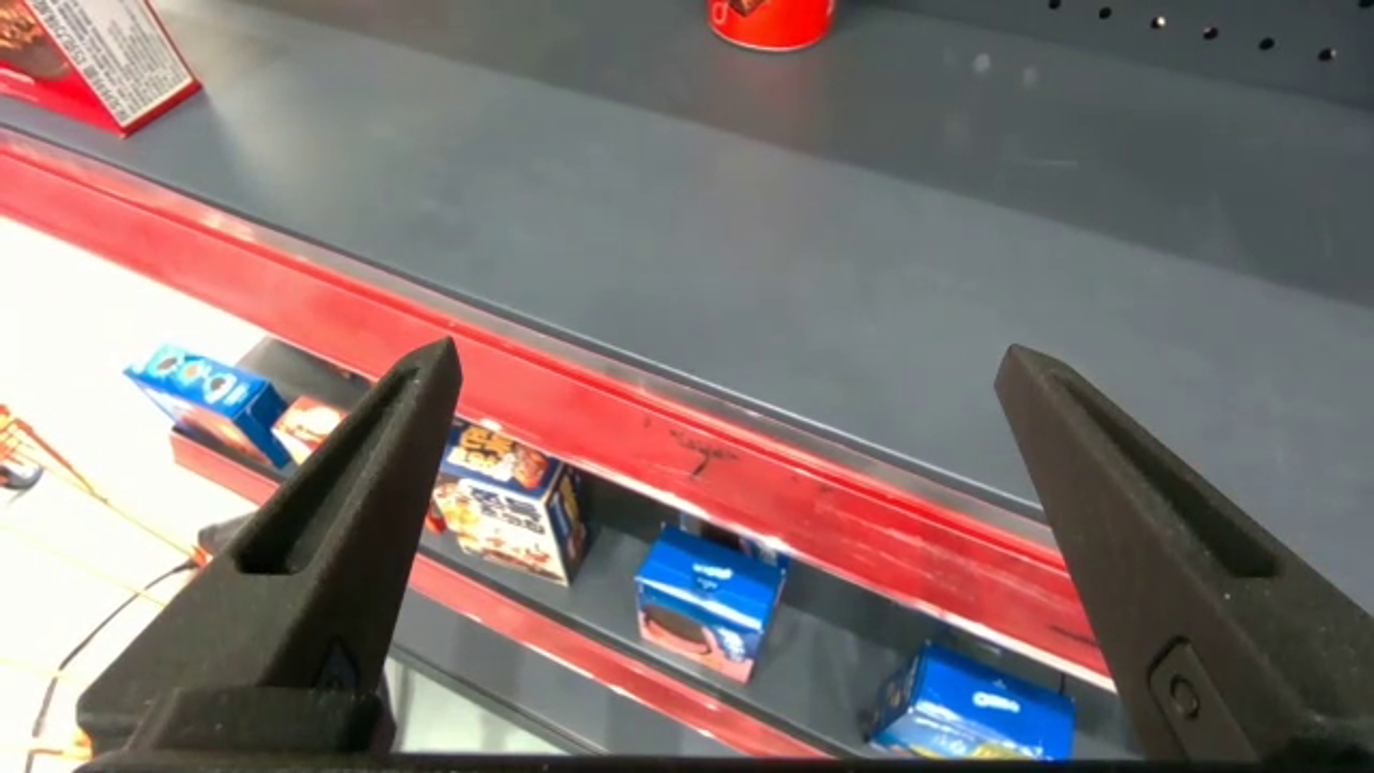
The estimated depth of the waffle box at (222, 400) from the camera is 631 mm.
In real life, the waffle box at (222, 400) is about 142 mm long.
